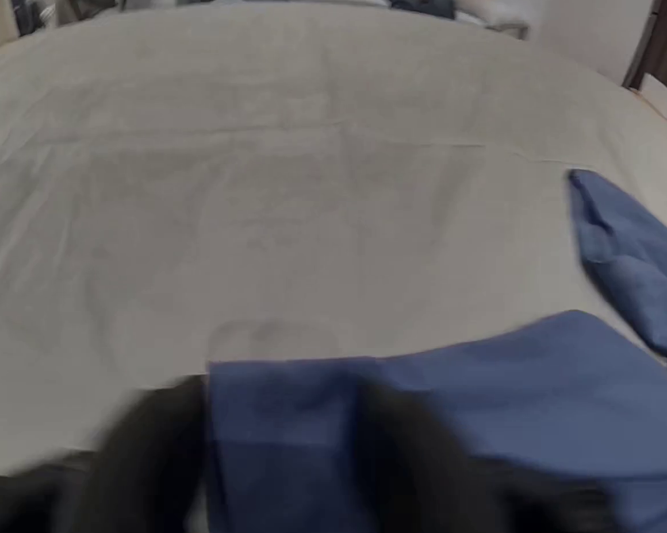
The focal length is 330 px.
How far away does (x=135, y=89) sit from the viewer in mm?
239

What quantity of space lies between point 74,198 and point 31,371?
111mm

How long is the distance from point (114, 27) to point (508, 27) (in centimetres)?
172.5

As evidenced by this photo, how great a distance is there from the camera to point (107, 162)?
0.174m

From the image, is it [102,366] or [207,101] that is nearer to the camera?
[102,366]

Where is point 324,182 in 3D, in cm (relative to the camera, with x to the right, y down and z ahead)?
(-0.5, -4.8, 18.1)

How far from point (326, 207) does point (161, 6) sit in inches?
69.96

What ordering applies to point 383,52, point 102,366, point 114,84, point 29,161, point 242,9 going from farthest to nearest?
point 242,9 → point 383,52 → point 114,84 → point 29,161 → point 102,366

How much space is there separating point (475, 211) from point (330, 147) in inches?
3.91

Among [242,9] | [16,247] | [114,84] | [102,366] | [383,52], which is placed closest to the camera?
[102,366]

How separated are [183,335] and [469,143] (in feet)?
0.758

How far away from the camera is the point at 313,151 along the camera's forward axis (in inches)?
7.76

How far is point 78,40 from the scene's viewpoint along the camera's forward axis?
39.4cm

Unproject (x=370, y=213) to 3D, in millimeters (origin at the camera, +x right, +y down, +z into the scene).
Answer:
(20, -28, 171)

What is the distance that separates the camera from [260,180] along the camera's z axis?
0.580 ft

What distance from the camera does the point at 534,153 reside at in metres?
0.236

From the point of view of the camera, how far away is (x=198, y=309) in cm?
12.9

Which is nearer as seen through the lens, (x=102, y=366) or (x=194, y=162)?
(x=102, y=366)

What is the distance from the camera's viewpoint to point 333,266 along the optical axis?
0.491ft

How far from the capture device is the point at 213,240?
149mm

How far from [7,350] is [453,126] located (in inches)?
12.94

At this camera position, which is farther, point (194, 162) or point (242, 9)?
point (242, 9)

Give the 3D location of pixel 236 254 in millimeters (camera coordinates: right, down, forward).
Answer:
(-45, -5, 147)
